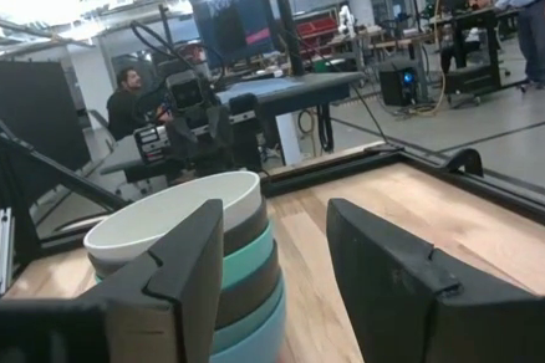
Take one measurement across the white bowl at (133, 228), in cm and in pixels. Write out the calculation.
Physical size ≈ 14.2 cm
Opposite edges: (85, 243), (259, 190)
Size in the image = √((259 − 85)² + (243 − 190)²) = 182 px
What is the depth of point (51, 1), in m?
4.78
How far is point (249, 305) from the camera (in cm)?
29.3
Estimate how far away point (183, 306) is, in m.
0.06
